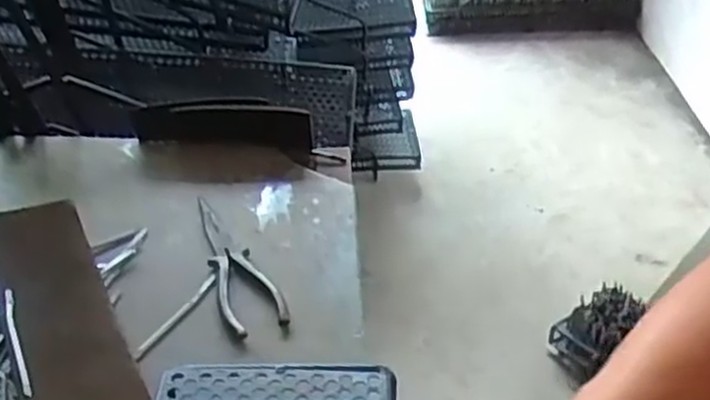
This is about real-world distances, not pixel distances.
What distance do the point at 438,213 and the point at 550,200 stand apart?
24.3 centimetres

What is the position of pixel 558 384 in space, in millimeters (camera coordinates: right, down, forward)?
(330, 300, 1229)

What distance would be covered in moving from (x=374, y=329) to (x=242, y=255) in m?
0.65

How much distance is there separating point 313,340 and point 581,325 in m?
0.68

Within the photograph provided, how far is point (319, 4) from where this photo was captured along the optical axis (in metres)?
1.28

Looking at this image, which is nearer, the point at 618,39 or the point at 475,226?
the point at 475,226

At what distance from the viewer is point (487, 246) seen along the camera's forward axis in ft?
4.81

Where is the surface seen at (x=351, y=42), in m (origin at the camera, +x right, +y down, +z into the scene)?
(-0.006, -0.282, 1.357)

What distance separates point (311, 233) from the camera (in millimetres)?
704

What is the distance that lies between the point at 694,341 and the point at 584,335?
86.9 centimetres

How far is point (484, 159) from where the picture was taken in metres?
1.69

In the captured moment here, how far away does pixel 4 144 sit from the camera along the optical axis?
81.8 cm

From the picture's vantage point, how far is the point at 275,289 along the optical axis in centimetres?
64.0

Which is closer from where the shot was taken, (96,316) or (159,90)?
(96,316)

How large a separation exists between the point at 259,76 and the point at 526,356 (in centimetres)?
65.8

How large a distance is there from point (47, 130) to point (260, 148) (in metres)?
0.26

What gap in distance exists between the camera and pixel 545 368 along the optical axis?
1252 millimetres

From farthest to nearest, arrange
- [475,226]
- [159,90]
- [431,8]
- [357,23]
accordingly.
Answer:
1. [431,8]
2. [475,226]
3. [357,23]
4. [159,90]

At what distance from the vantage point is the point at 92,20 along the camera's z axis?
103.1 cm

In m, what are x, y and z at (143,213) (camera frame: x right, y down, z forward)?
(-0.202, 0.013, 0.725)

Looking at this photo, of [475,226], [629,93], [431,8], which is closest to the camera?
[475,226]

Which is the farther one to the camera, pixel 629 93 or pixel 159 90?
pixel 629 93

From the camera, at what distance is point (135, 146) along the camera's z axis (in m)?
0.81
